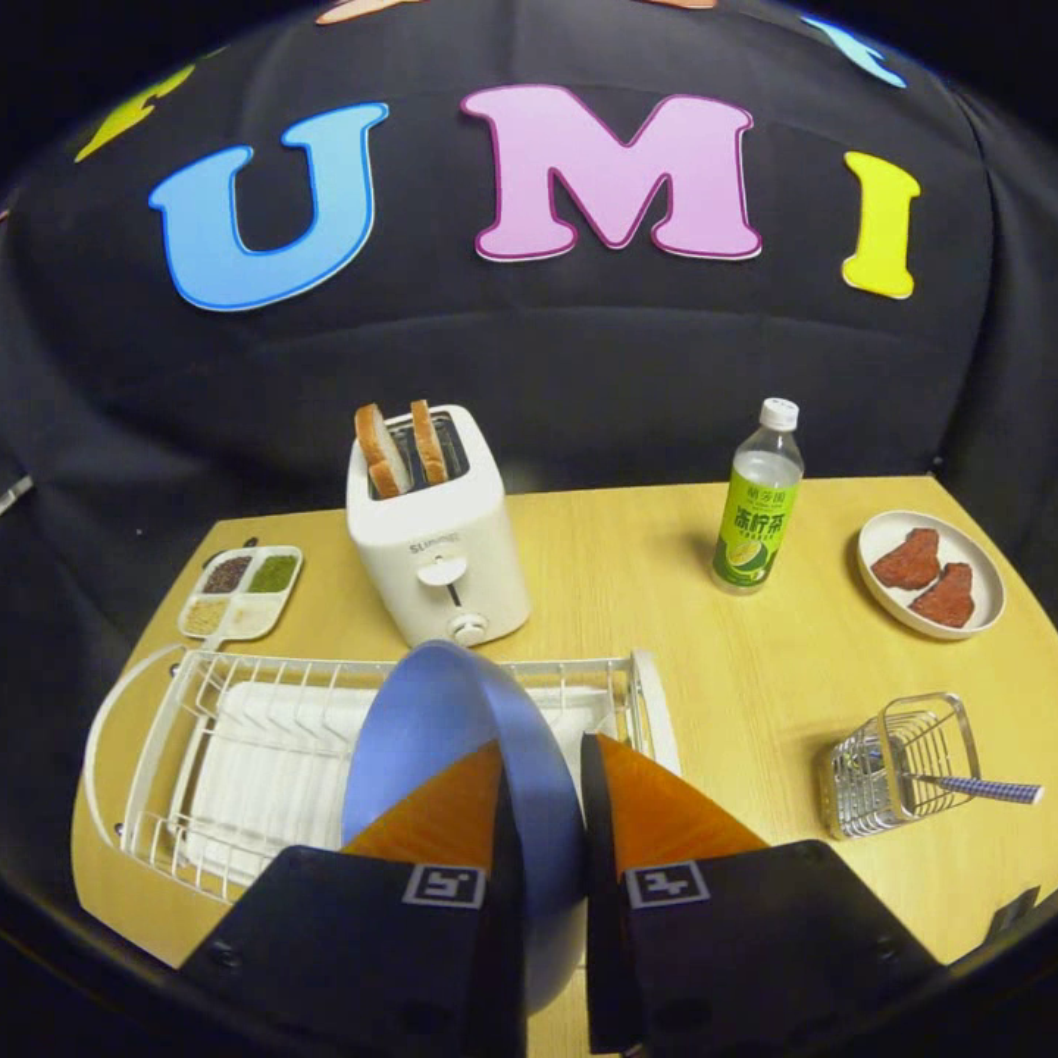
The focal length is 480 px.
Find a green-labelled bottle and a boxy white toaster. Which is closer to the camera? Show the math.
Green-labelled bottle: pixel (766, 460), depth ≈ 34.9 cm
Boxy white toaster: pixel (434, 534), depth ≈ 31.2 cm
Compare the depths: 31.2 < 34.9
Closer to the camera: boxy white toaster
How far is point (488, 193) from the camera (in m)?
0.362
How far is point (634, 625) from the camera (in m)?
0.430
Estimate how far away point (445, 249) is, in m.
0.405
